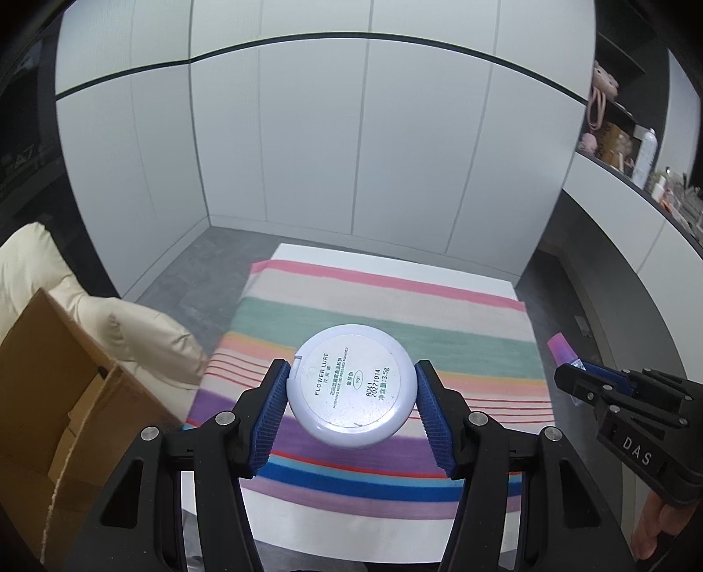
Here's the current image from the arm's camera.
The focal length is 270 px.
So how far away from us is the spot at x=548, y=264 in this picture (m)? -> 1.46m.
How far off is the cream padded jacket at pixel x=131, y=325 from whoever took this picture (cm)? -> 32cm.
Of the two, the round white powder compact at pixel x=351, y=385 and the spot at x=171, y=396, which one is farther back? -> The spot at x=171, y=396.
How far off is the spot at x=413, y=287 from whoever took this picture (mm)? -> 514mm.
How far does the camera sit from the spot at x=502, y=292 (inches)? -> 21in.
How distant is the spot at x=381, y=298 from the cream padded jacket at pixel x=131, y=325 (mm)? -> 437mm.
